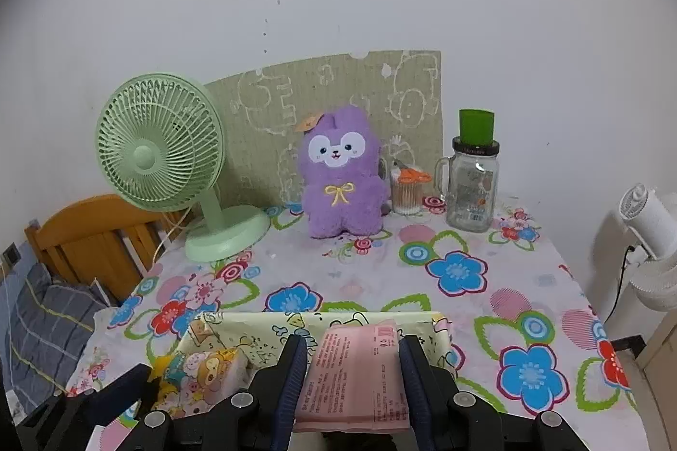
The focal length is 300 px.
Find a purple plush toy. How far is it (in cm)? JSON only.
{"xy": [340, 176], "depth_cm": 42.8}
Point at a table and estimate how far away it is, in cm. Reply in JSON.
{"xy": [537, 286], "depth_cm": 32.8}
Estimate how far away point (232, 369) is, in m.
0.134
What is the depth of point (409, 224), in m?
0.476
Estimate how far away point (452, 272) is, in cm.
37.2
